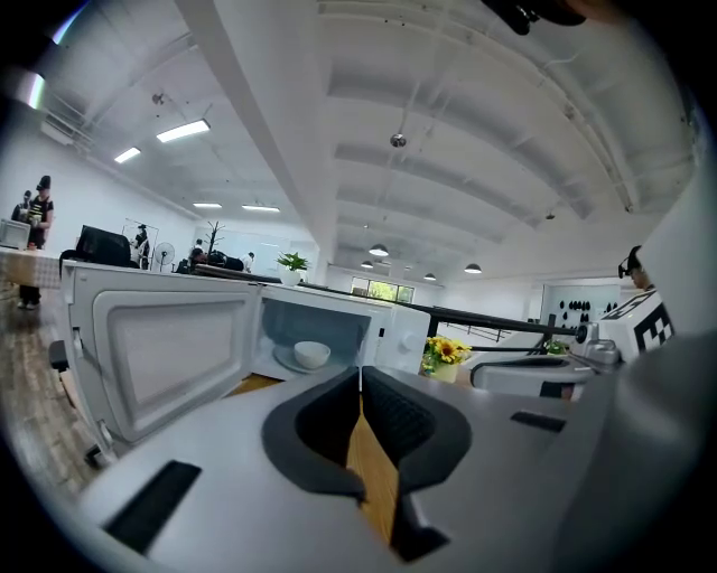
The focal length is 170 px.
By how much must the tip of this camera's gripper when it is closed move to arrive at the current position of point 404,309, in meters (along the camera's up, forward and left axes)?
(-0.001, 0.289, -0.103)

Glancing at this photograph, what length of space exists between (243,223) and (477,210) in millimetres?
6506

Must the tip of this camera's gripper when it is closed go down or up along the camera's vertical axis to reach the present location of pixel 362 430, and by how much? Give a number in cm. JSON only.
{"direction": "down", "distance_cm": 24.2}

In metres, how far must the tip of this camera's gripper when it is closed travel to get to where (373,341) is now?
0.318

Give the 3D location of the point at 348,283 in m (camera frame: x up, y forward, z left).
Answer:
(0.114, 5.921, 0.365)

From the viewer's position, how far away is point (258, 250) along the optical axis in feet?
14.519

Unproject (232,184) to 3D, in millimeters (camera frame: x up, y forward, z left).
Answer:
(2707, 3411, 3325)

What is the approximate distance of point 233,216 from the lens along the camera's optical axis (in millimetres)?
4349

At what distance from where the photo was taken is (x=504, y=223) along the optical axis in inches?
140.34

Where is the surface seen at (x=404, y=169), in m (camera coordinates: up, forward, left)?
(2.336, 2.899, -0.905)

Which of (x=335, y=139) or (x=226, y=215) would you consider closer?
(x=335, y=139)

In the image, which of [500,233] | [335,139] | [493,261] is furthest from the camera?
[493,261]

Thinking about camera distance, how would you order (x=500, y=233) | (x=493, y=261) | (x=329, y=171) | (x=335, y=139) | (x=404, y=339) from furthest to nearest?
1. (x=493, y=261)
2. (x=500, y=233)
3. (x=329, y=171)
4. (x=335, y=139)
5. (x=404, y=339)

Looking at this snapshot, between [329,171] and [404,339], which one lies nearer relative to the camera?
[404,339]

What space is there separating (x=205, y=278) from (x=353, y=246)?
5.891m

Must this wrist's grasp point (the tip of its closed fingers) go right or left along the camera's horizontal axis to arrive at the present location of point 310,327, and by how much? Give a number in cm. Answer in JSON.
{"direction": "left", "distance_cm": 19.0}

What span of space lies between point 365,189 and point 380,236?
182.1 cm

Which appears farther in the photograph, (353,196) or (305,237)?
(305,237)

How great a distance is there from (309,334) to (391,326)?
35.1 cm

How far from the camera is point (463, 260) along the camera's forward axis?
559.9cm

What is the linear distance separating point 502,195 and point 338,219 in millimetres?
4415

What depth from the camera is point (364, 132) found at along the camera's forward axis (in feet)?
7.316

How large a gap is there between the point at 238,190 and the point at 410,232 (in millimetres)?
5198

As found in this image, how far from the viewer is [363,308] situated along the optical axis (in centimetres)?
41.2

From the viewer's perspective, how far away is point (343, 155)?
2777 mm

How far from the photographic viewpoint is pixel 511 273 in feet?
14.079

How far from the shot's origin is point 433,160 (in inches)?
99.78
